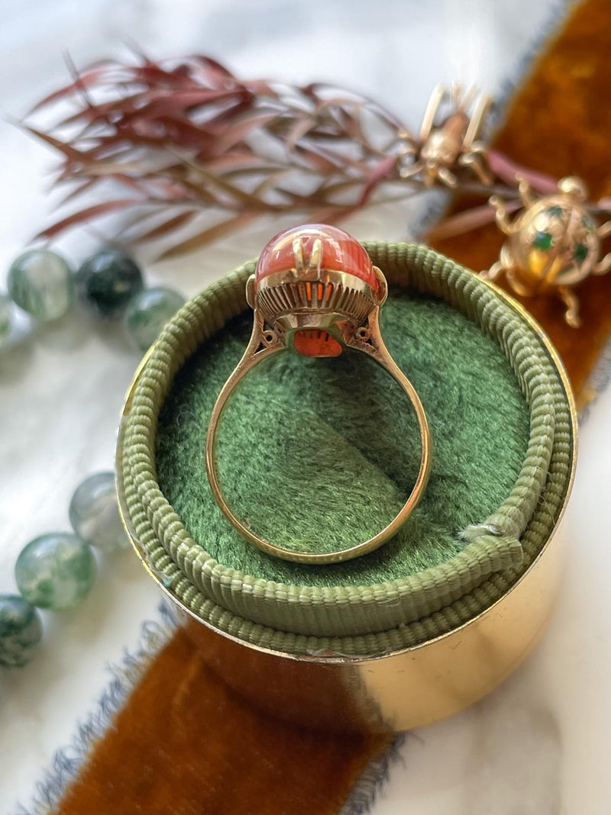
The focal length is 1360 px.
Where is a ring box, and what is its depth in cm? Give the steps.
Pixel: (415, 580)
Endpoints: (174, 600), (570, 388)
Span in pixels = √((570 − 174)² + (600 − 388)²) = 449 px
Physical span ≈ 4.4 cm
Depth = focal length × physical span ÷ span in pixels = 1360 × 4.4 ÷ 449 = 13.3 cm
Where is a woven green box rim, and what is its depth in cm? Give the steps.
Pixel: (370, 598)
Endpoints: (134, 533), (568, 412)
Span in pixels = √((568 − 134)² + (533 − 412)²) = 451 px
Physical span ≈ 4.2 cm
Depth = focal length × physical span ÷ span in pixels = 1360 × 4.2 ÷ 451 = 12.7 cm
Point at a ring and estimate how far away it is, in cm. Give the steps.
Pixel: (315, 322)
Endpoints: (313, 224), (321, 562)
Span in pixels = √((321 − 313)² + (562 − 224)²) = 338 px
Physical span ≈ 3.1 cm
Depth = focal length × physical span ÷ span in pixels = 1360 × 3.1 ÷ 338 = 12.5 cm
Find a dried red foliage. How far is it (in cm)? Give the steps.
Pixel: (213, 149)
Endpoints: (27, 127), (396, 159)
Span in pixels = √((396 − 27)² + (159 − 127)²) = 370 px
Physical span ≈ 4.7 cm
Depth = focal length × physical span ÷ span in pixels = 1360 × 4.7 ÷ 370 = 17.3 cm
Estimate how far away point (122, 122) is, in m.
0.170
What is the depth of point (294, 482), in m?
0.135
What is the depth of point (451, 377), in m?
0.137
